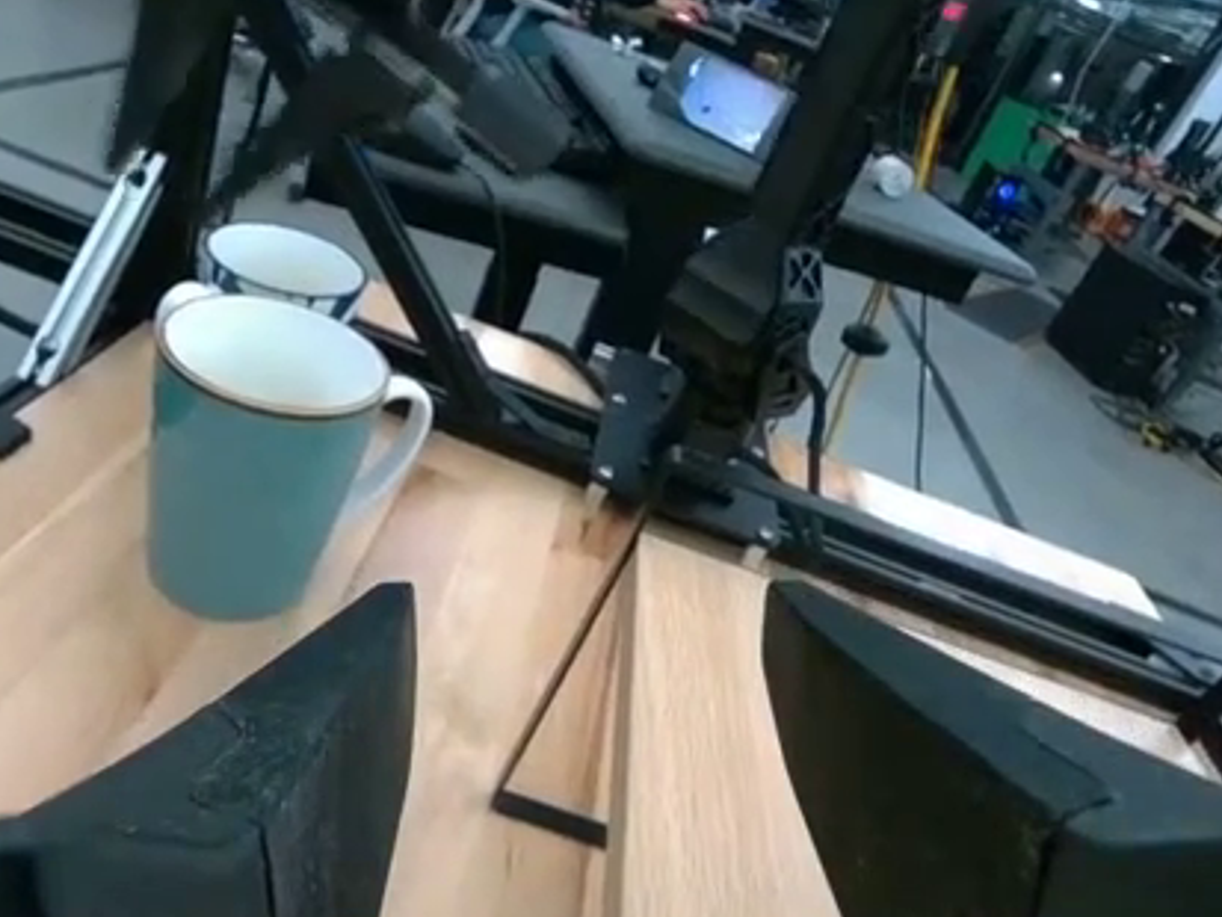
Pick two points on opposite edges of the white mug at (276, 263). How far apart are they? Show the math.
Physical size ≈ 8.2 cm
Edge pixels: (203, 245), (364, 286)
Size in pixels = √((364 - 203)² + (286 - 245)²) = 166 px
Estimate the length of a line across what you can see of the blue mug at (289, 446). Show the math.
Physical size ≈ 13.6 cm
Edge pixels: (283, 610), (295, 306)
Size in pixels = √((295 - 283)² + (610 - 306)²) = 304 px
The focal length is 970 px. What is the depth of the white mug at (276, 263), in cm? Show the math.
Depth = focal length · physical size / size in pixels = 970 · 8.2 / 166 = 47.9 cm
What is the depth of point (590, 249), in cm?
88.9
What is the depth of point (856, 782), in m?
0.09
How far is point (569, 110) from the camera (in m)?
1.06
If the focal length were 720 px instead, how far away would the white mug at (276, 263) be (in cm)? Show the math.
Depth = focal length · physical size / size in pixels = 720 · 8.2 / 166 = 35.6 cm
